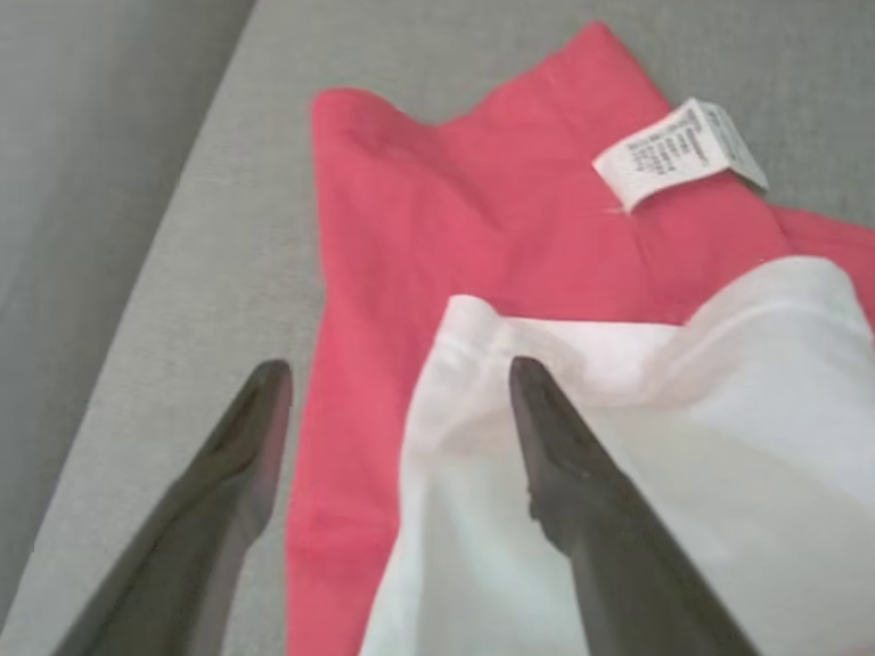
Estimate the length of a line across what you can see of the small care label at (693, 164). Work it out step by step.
True size ≈ 5.0 cm
Edges: (624, 207), (741, 135)
Apparent size = sqrt((741 - 624)^2 + (207 - 135)^2) = 137 px
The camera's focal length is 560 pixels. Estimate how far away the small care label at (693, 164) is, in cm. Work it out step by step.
Depth = focal length * true size / apparent size = 560 * 5.0 / 137 = 20.4 cm
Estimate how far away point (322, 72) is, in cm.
28.4
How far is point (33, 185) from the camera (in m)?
0.345
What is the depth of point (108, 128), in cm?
36.1
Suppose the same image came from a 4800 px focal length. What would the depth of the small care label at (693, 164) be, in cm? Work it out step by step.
Depth = focal length * true size / apparent size = 4800 * 5.0 / 137 = 175.2 cm
